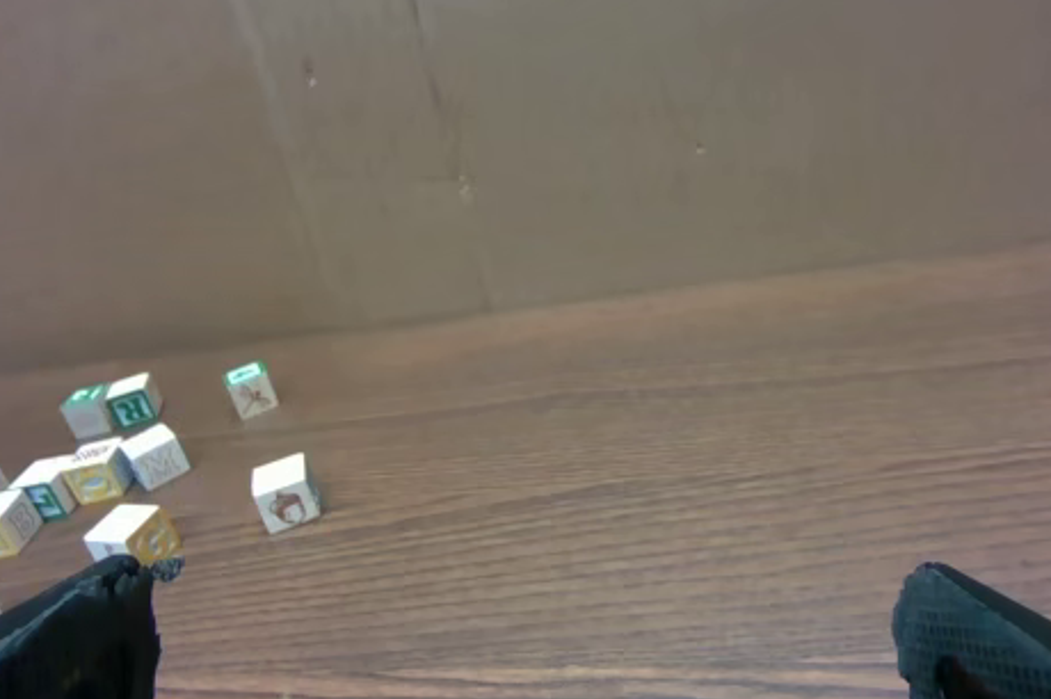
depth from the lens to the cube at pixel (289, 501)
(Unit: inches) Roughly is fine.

Close to 17in.

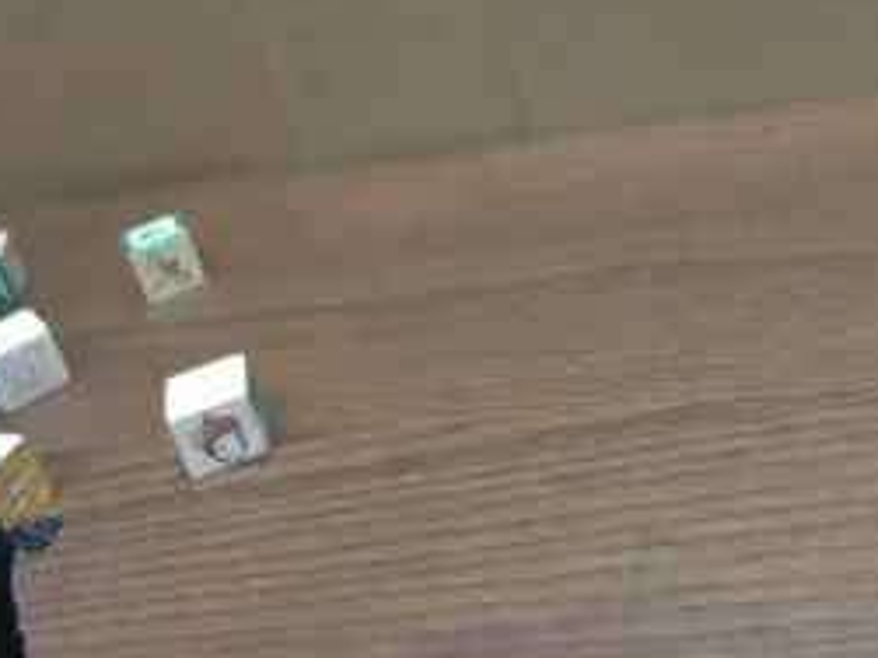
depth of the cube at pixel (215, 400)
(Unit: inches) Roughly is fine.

Close to 16in.

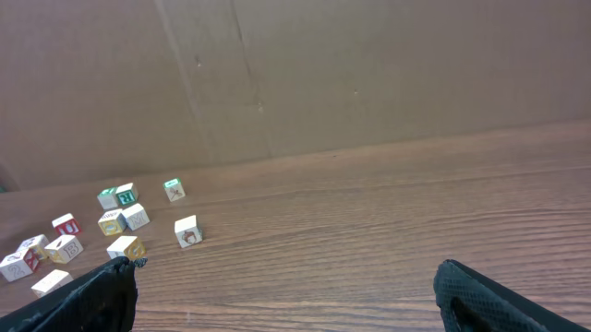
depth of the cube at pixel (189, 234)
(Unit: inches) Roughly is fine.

Close to 17in.

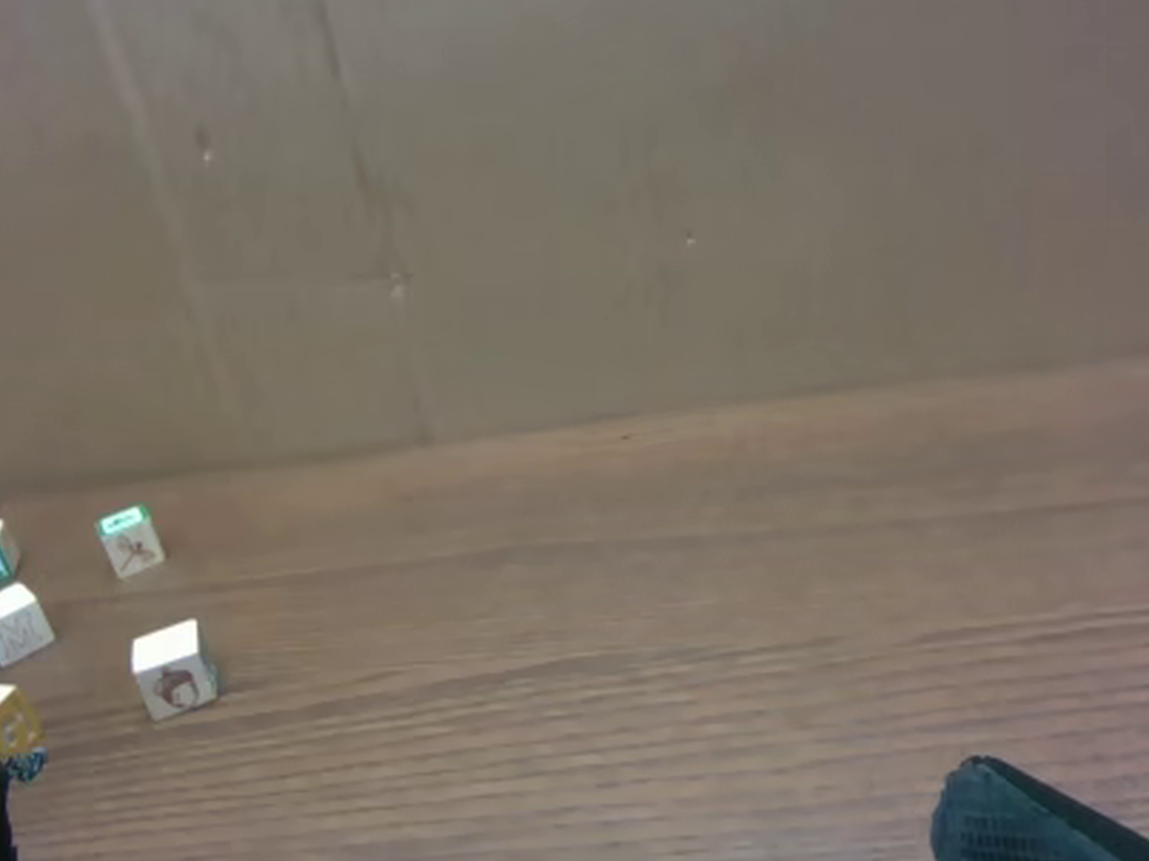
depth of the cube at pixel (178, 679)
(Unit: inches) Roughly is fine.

Close to 17in.

